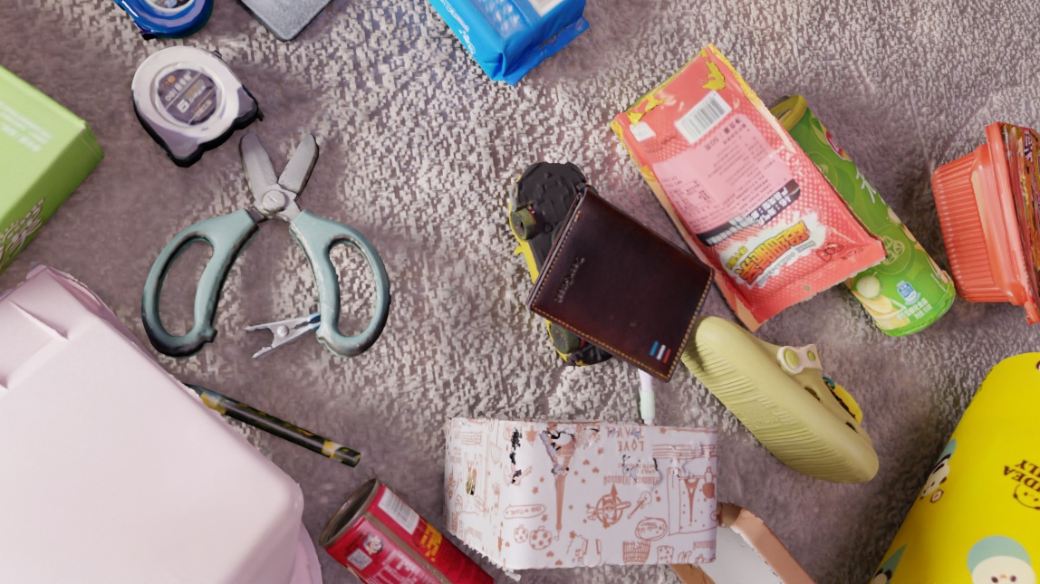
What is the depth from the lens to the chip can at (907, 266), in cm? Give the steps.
Edges: (770, 107), (941, 315)
Real size across the line of sight ≈ 22.2 cm
Apparent size = √((941 - 770)² + (315 - 107)²) = 269 px
Focal length ≈ 830 px
Distance from the camera = focal length × real size / apparent size = 830 × 22.2 / 269 = 68.5 cm
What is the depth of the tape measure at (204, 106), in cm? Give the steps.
Edges: (156, 51), (220, 145)
Real size across the line of sight ≈ 7.2 cm
Apparent size = √((220 - 156)² + (145 - 51)²) = 114 px
Distance from the camera = focal length × real size / apparent size = 830 × 7.2 / 114 = 52.4 cm
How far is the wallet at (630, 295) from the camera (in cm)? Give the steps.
Edges: (553, 244), (697, 317)
Real size across the line of sight ≈ 11.6 cm
Apparent size = √((697 - 553)² + (317 - 244)²) = 161 px
Distance from the camera = focal length × real size / apparent size = 830 × 11.6 / 161 = 59.8 cm
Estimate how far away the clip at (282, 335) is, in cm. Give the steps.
Edges: (244, 330), (320, 315)
Real size across the line of sight ≈ 5.1 cm
Apparent size = √((320 - 244)² + (330 - 315)²) = 77 px
Distance from the camera = focal length × real size / apparent size = 830 × 5.1 / 77 = 55.0 cm
